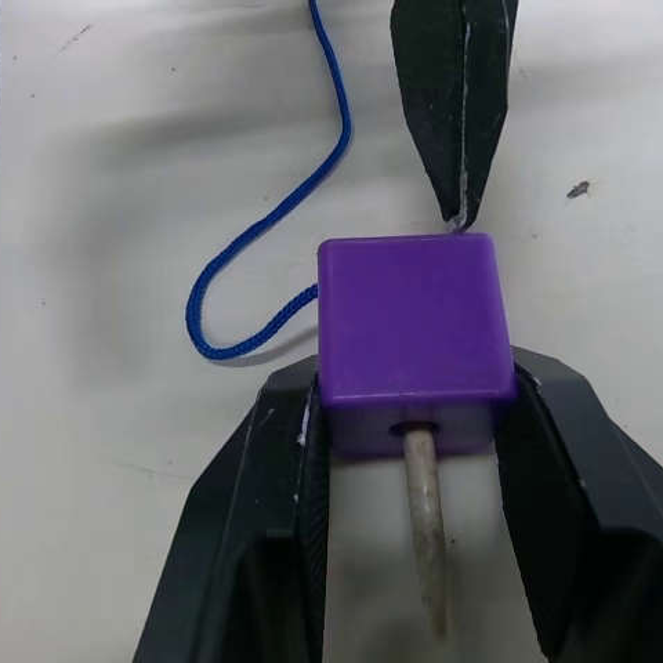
[INFO] the purple block range from camera: 7.9 cm
[INFO] the purple block width estimate: 2.8 cm
